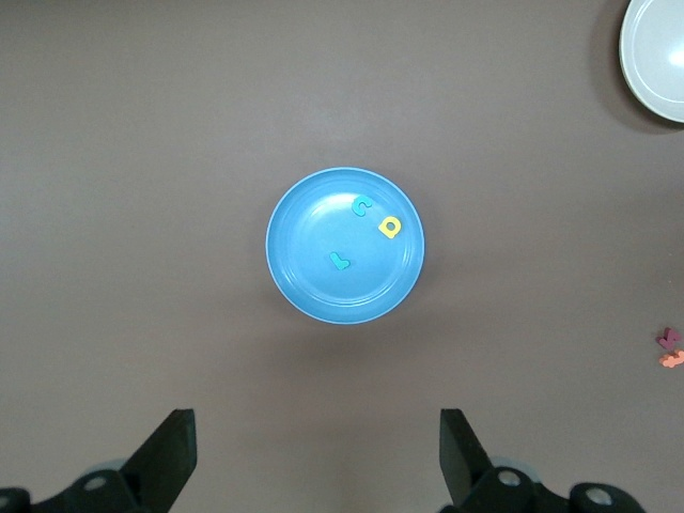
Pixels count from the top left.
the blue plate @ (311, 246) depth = 53.4 cm
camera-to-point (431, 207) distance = 53.2 cm
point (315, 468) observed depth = 59.5 cm
